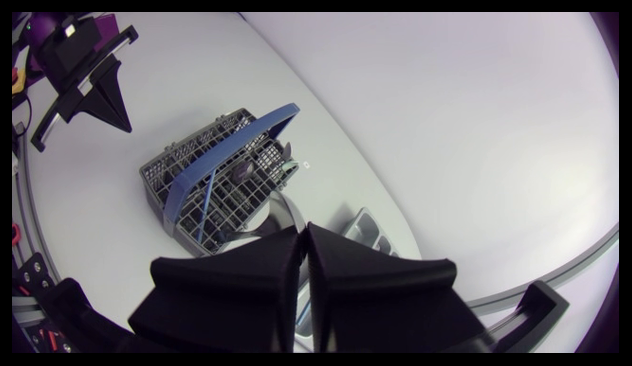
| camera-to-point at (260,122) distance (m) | 0.234 |
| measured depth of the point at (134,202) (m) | 0.278 |
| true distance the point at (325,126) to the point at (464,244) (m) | 0.732 |
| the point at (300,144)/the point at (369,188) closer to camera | point at (300,144) |
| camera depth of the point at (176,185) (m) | 0.164 |
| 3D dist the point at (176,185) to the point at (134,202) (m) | 0.215 |
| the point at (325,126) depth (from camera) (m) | 0.707 |
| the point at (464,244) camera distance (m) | 0.664 |
